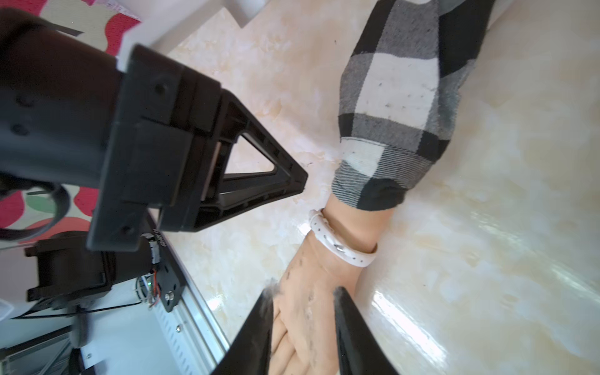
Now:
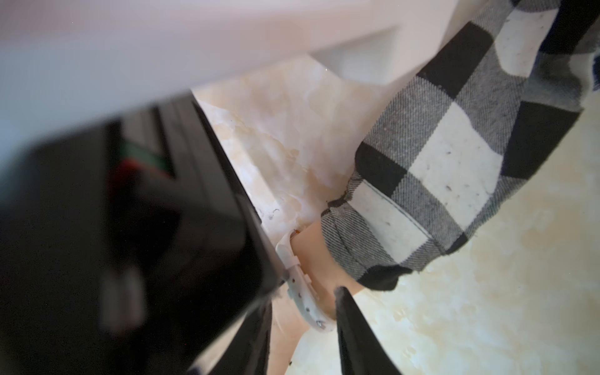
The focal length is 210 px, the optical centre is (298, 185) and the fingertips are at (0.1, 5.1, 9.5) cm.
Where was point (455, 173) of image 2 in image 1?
[392, 93]
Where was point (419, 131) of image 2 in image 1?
[355, 85]
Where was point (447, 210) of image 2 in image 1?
[393, 120]
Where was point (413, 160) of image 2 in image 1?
[355, 104]
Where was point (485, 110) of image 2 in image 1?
[406, 40]
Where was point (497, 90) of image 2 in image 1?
[416, 20]
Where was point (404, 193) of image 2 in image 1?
[356, 127]
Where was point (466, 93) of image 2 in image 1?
[382, 42]
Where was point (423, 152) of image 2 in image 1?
[361, 96]
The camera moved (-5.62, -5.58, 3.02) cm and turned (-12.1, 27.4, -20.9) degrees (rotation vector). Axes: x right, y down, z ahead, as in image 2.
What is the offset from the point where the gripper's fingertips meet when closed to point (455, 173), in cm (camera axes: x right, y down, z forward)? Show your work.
Match in image 1: (392, 93)
Lens distortion: small
Corrected for the turn = (392, 93) rotated by (12.1, -27.4, 20.9) degrees = (325, 73)
Shift in x = 325 − 455 = -130 px
Pixels from centre = 325 − 298 = 27 px
Depth = (focal length × move right − pixels from centre × move ahead) ÷ shift = (210 × (-5.62) − 27 × 3.02) ÷ (-130) = (-1180.2 − 81.54) ÷ (-130) = -1261.74 ÷ (-130) = 9.7 cm
Right of the camera = (x − centre x) × depth ÷ focal length = (455 − 298) × 9.7 ÷ 210 = 7.3 cm
Down from the camera = (y − centre y) × depth ÷ focal length = (173 − 185) × 9.7 ÷ 210 = -0.6 cm
From the fingertips = (right, down, depth) − fingertips = (7.3, -0.6, 9.7) − (0.1, 5.1, 9.5) = (7.2, -5.7, 0.2) cm
If I closed now, would that point be between the fingertips? no
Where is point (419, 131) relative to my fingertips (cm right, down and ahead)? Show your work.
Match in image 1: (355, 85)
Lens distortion: small
Corrected for the turn = (355, 85) rotated by (12.1, -27.4, 20.9) degrees = (298, 43)
Shift in x = 298 − 419 = -121 px
Pixels from centre = 298 − 298 = 0 px
Depth = (focal length × move right − pixels from centre × move ahead) ÷ shift = (210 × (-5.62) − 0 × 3.02) ÷ (-121) = (-1180.2 − 0) ÷ (-121) = -1180.2 ÷ (-121) = 9.8 cm
Right of the camera ≈ 5.6 cm
Down from the camera ≈ -2.3 cm
From the fingertips = (right, down, depth) − fingertips = (5.6, -2.3, 9.8) − (0.1, 5.1, 9.5) = (5.5, -7.4, 0.3) cm
If I closed now, would that point be between the fingertips? no
